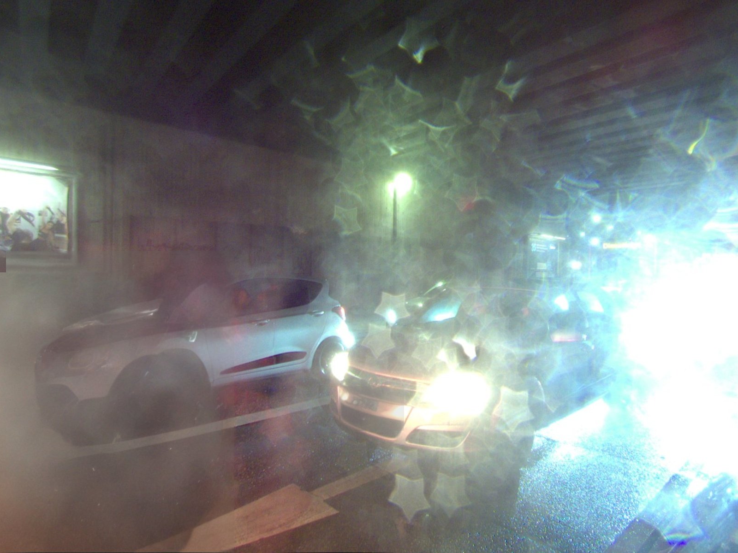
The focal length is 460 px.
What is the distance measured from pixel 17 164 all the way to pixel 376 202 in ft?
34.0

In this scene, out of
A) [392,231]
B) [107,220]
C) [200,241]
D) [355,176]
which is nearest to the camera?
[107,220]

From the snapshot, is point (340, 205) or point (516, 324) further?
point (340, 205)

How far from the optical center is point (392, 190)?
16618mm

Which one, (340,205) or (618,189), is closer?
(340,205)

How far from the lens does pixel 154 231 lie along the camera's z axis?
10.6 meters

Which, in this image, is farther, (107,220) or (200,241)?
(200,241)

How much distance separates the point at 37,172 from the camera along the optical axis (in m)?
8.76

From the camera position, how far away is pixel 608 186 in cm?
2171

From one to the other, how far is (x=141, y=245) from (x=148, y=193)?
1176mm

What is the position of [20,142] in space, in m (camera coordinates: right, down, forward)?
(-6.93, -2.58, 8.66)

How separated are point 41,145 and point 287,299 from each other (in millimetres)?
6907

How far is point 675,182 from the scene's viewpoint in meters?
20.3

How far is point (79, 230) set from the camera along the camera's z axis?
9377 mm

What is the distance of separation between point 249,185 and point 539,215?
17703 millimetres

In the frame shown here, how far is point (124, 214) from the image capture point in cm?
1010

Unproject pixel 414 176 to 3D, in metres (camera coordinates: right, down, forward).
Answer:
(1.92, -4.09, 19.65)

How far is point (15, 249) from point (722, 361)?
1323 centimetres

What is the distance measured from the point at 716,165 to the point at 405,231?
11.1 metres

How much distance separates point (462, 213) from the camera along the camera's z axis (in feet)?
65.3

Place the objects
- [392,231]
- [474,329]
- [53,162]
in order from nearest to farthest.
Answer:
1. [474,329]
2. [53,162]
3. [392,231]

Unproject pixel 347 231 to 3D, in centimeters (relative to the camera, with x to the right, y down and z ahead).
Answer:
(-73, -143, 1507)

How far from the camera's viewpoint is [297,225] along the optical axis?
44.7ft
